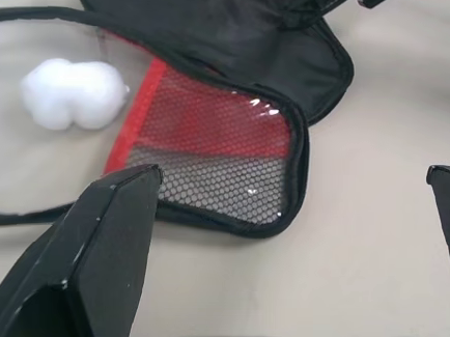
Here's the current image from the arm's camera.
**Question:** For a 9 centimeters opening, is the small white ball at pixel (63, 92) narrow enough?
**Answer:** Yes

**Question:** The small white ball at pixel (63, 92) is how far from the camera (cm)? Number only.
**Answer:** 26

